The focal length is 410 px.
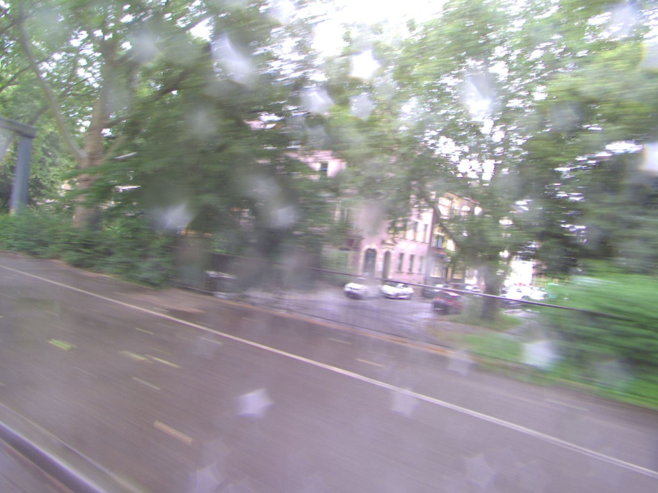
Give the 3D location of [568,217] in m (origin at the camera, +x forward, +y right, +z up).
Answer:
(14.36, 8.58, 0.98)

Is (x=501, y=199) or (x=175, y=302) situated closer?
(x=175, y=302)

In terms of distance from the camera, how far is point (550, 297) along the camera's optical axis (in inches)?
248

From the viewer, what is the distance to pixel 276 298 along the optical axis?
33.4 feet

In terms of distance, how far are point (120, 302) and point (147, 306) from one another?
0.62 meters

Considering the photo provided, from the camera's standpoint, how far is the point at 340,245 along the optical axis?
10057mm

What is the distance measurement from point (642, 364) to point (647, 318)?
0.77 m

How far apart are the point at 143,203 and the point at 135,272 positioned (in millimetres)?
1836

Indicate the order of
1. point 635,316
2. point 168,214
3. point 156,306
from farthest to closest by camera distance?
point 168,214
point 156,306
point 635,316

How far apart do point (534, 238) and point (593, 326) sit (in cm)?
949

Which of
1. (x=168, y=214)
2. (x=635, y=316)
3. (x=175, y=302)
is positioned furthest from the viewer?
(x=168, y=214)

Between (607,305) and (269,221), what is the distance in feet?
22.4

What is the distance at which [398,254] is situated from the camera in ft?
143

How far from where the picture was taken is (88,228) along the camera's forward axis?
13.2m

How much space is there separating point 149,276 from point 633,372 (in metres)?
9.74

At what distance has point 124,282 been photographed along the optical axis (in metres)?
10.4

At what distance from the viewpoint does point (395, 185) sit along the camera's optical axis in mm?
22185

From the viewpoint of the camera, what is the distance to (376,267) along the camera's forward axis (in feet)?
131

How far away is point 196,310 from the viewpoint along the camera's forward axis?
798 cm

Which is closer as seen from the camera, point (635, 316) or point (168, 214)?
point (635, 316)

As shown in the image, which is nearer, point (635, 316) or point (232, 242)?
point (635, 316)

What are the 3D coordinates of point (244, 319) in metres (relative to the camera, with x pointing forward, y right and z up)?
(9.10, -1.88, -1.57)

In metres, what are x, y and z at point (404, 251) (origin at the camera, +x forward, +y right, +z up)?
(44.17, 8.24, -0.55)
